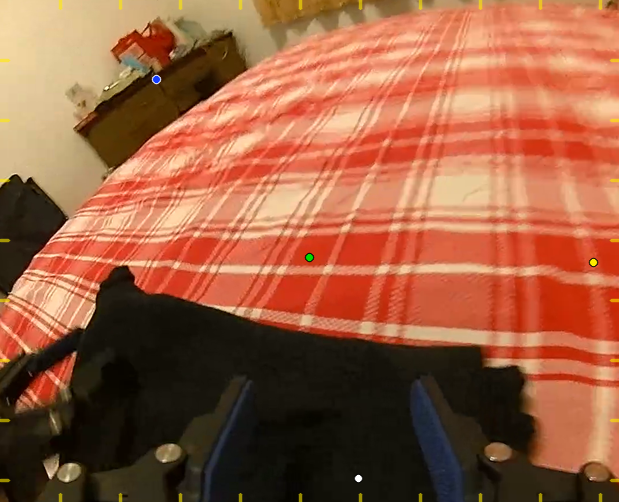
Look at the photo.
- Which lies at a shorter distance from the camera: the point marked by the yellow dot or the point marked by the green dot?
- the point marked by the yellow dot
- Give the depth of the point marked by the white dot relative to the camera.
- approximately 0.107 m
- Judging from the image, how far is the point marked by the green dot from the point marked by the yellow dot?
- approximately 0.184 m
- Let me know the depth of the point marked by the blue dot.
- approximately 1.825 m
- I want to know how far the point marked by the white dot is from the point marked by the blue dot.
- approximately 2.266 m
